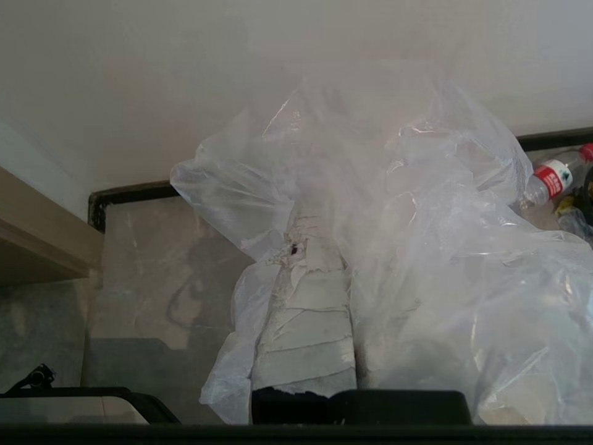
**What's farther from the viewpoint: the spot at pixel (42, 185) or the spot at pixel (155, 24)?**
spot at pixel (42, 185)

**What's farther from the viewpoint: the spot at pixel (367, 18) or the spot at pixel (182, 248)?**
spot at pixel (182, 248)

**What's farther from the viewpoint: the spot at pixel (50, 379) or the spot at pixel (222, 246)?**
spot at pixel (222, 246)

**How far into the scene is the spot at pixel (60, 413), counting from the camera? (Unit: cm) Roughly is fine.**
43

